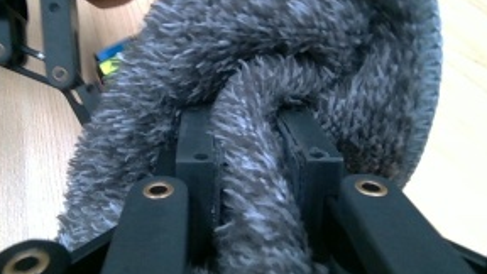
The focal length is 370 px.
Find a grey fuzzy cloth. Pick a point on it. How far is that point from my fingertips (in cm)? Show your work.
Where the fingertips would meet: pixel (239, 131), depth ≈ 11.2 cm
Grey fuzzy cloth: pixel (291, 22), depth ≈ 8.6 cm
Forward = object depth − fingertip depth = 8.6 − 11.2 = -2.6 cm
Right of the fingertips ≈ 1.0 cm
Down from the fingertips ≈ -2.7 cm
Straight-line distance = √(forward² + right² + down²) = √((-2.6)² + 1.0² + (-2.7)²) = 3.9 cm
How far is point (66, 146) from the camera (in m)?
0.228
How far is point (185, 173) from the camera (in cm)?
7.3
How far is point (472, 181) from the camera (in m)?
0.213
